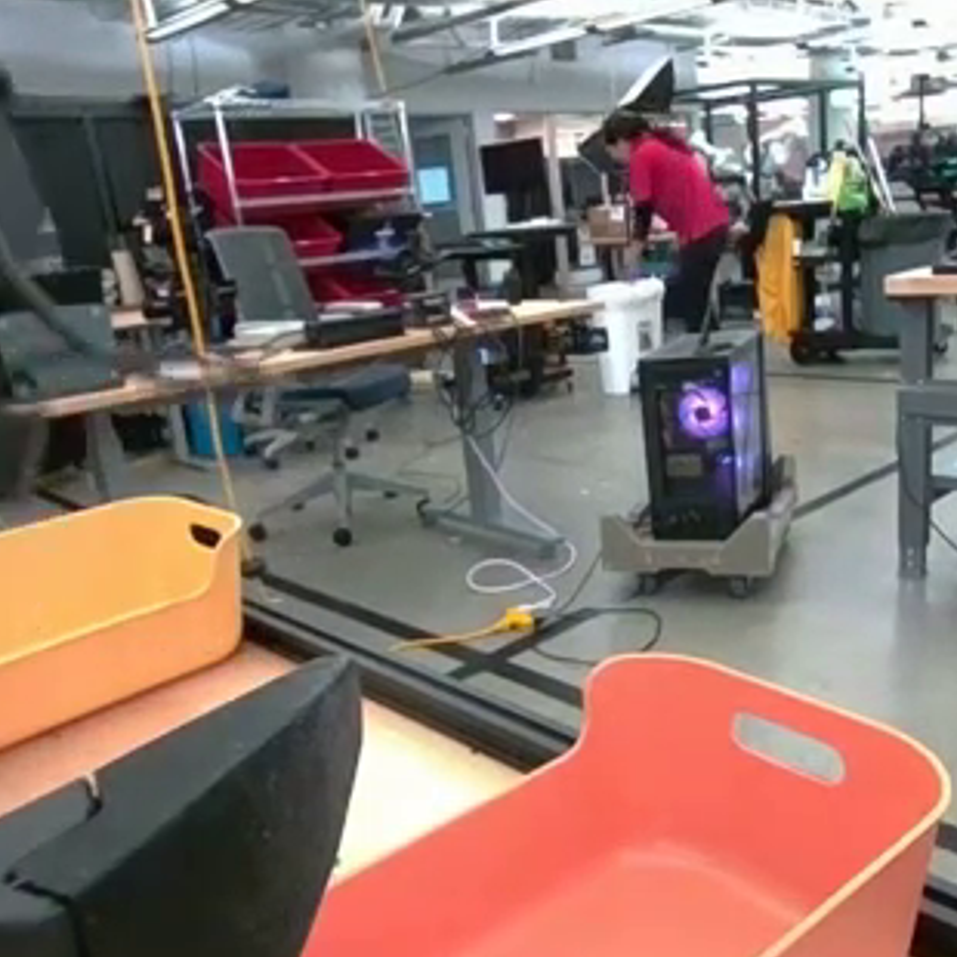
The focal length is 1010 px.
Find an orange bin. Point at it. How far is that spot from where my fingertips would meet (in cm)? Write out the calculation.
Where the fingertips would meet: pixel (681, 692), depth ≈ 10.9 cm
Orange bin: pixel (652, 918), depth ≈ 34.9 cm
Ahead = object depth − fingertip depth = 34.9 − 10.9 = 24.0 cm
Right of the fingertips ≈ 1.3 cm
Down from the fingertips ≈ 12.0 cm
Distance = √(ahead² + right² + down²) = √(24.0² + 1.3² + 12.0²) = 26.9 cm
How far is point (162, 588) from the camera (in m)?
0.662
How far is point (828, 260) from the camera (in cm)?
402.4
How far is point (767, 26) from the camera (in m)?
4.782
